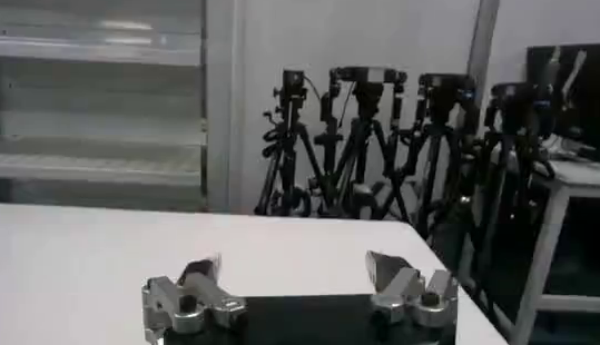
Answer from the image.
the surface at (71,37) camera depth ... 140 cm
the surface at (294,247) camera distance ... 59 cm
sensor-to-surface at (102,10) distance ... 139 cm
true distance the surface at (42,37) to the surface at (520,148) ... 176 cm
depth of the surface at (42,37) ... 137 cm
